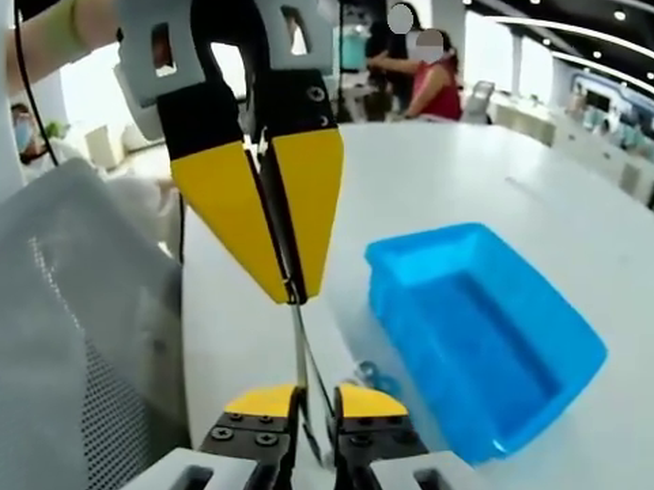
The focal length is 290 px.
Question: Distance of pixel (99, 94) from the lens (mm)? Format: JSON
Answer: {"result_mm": 2638}

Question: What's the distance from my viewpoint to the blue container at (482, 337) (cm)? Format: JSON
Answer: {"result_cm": 19.9}

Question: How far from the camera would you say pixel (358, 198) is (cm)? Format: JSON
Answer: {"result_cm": 39.5}

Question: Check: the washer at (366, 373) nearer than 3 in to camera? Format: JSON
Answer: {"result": false}

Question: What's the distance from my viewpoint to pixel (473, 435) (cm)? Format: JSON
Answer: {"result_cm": 11.1}

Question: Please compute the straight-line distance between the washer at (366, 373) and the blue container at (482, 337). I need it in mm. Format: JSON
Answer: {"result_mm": 100}

